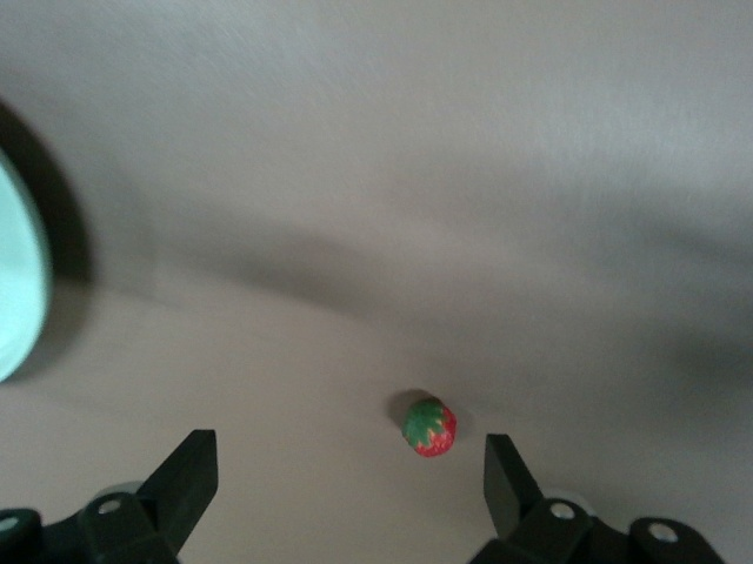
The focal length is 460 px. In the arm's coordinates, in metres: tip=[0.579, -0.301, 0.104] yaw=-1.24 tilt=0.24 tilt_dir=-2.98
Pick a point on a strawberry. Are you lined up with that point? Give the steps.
Strawberry: at (430, 423)
Spot straight below the gripper: (369, 335)
Error right in the picture ~ 0.035 m
Error up in the picture ~ -0.051 m
Picture right, in the arm's axes = (cos(yaw), sin(yaw)) = (cos(-1.24), sin(-1.24)) = (0.325, -0.946)
Picture up, in the arm's axes = (-sin(yaw), cos(yaw)) = (0.946, 0.325)
Move = error right * picture right + error up * picture up = 0.035 * (0.325, -0.946) + (-0.051) * (0.946, 0.325) = (-0.037, -0.050) m
Target = tip + move = (0.579, -0.301) + (-0.037, -0.050) = (0.542, -0.351) m
Distance to move = sqrt((-0.037)**2 + (-0.050)**2) = 0.062 m
Lined up (within 0.02 m)? 0.062 >= 0.02, so no
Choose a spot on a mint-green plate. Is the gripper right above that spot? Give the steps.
Mint-green plate: at (25, 255)
Spot straight below the gripper: (369, 335)
Error right in the picture ~ -0.190 m
Error up in the picture ~ 0.051 m
Picture right, in the arm's axes = (cos(yaw), sin(yaw)) = (cos(-1.24), sin(-1.24)) = (0.325, -0.946)
Picture up, in the arm's axes = (-sin(yaw), cos(yaw)) = (0.946, 0.325)
Move = error right * picture right + error up * picture up = -0.190 * (0.325, -0.946) + 0.051 * (0.946, 0.325) = (-0.014, 0.196) m
Target = tip + move = (0.579, -0.301) + (-0.014, 0.196) = (0.565, -0.105) m
Distance to move = sqrt((-0.014)**2 + 0.196**2) = 0.196 m
Lined up (within 0.02 m)? 0.196 >= 0.02, so no
